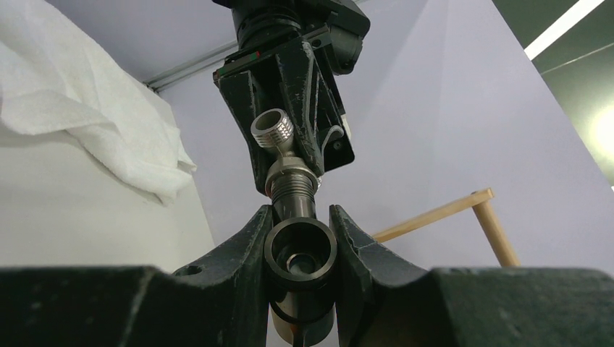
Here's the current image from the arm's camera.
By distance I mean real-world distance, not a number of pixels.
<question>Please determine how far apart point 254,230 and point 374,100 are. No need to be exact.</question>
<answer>78 centimeters</answer>
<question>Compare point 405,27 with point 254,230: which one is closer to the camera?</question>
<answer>point 254,230</answer>
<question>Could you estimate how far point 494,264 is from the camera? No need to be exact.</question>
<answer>74 centimeters</answer>
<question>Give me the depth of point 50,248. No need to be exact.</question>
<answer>36 centimeters</answer>
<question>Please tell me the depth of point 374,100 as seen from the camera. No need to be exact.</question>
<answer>83 centimeters</answer>
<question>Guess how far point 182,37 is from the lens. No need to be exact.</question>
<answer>78 centimeters</answer>
